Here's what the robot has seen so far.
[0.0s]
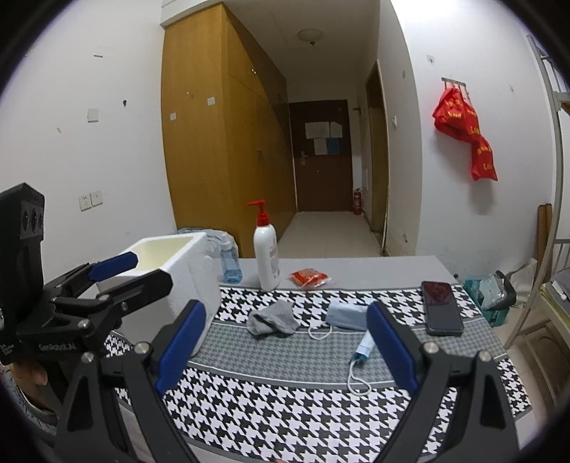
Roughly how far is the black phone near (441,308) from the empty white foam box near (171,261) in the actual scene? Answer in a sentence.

They're about 476 millimetres apart.

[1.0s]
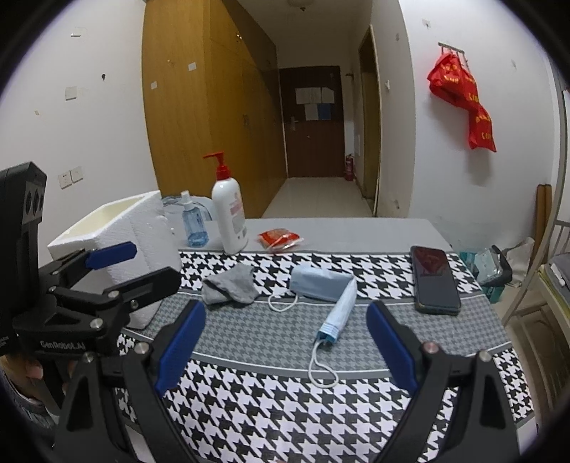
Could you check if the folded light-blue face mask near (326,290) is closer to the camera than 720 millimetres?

yes

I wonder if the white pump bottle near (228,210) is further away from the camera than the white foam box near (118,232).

yes

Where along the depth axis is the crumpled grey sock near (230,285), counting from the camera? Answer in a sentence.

It's 298 millimetres away.

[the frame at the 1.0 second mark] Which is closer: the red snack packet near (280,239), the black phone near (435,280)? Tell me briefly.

The black phone, by the look of it.

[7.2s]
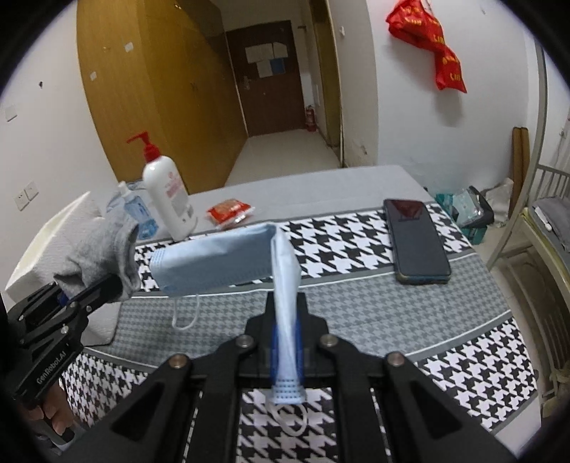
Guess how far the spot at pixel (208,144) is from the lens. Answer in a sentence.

The spot at pixel (208,144) sits about 1816 millimetres away.

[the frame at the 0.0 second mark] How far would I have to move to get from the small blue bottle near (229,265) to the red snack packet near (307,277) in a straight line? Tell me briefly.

roughly 190 millimetres

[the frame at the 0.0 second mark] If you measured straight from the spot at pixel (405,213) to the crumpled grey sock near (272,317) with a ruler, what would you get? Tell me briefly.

Approximately 1486 millimetres.

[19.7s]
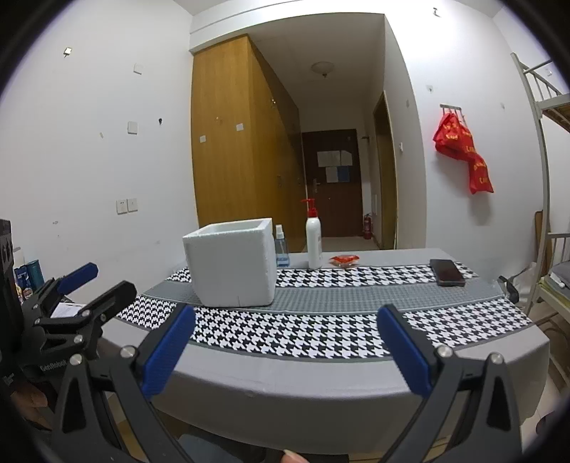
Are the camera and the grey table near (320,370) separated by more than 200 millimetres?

yes

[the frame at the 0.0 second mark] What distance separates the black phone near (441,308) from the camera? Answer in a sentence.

It's roughly 328 millimetres from the lens.

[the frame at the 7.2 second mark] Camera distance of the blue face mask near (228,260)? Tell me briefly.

Roughly 122 millimetres from the viewpoint.

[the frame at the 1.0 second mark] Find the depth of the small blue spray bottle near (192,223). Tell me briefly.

Estimated at 445 millimetres.

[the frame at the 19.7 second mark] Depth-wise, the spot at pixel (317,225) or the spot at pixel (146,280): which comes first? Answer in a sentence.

The spot at pixel (317,225) is nearer.

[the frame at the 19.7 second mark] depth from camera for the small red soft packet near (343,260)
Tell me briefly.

Approximately 605 millimetres.

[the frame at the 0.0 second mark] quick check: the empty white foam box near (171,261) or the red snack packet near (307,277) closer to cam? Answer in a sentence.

The empty white foam box is the nearer one.

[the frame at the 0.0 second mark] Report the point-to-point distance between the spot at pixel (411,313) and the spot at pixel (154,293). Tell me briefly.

About 413 millimetres, straight-line.

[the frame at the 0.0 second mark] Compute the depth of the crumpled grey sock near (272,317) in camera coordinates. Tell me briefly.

Somewhere near 349 millimetres.

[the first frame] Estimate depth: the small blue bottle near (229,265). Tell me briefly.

Estimated at 517 millimetres.

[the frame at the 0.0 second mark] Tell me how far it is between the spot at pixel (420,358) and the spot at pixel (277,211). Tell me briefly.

roughly 2715 millimetres

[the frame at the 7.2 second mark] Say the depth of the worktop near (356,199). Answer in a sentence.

It's 360 millimetres away.

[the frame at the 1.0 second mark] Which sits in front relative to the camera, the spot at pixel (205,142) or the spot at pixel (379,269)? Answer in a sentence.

The spot at pixel (379,269) is the nearer one.

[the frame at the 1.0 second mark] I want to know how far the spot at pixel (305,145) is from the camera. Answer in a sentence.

I'd say 3528 millimetres.

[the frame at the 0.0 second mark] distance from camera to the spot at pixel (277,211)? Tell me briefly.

Roughly 2739 millimetres from the viewpoint.

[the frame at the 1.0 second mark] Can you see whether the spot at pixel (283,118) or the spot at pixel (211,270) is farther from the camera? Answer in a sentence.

The spot at pixel (283,118) is the more distant one.

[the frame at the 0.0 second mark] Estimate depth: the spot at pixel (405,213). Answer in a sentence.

Its depth is about 1461 millimetres.

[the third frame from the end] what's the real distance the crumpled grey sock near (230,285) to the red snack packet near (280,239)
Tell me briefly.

Somewhere around 149 millimetres.

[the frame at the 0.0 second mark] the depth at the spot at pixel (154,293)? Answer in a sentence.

I'd say 115 millimetres.

